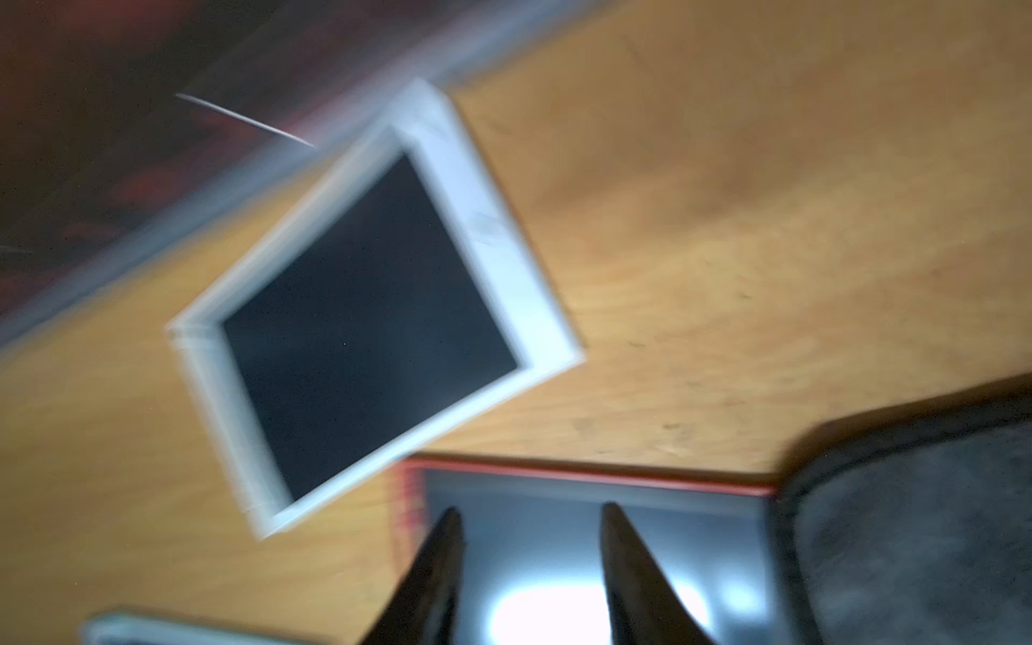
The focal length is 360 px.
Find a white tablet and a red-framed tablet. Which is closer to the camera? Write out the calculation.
White tablet: pixel (363, 312), depth ≈ 21.8 cm
Red-framed tablet: pixel (699, 518), depth ≈ 16.6 cm
Comparison: 16.6 < 21.8
Closer to the camera: red-framed tablet
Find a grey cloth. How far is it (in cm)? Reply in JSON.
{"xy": [916, 529], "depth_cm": 13.1}
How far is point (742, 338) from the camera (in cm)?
15.7
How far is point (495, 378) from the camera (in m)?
0.194
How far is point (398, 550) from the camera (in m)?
0.221
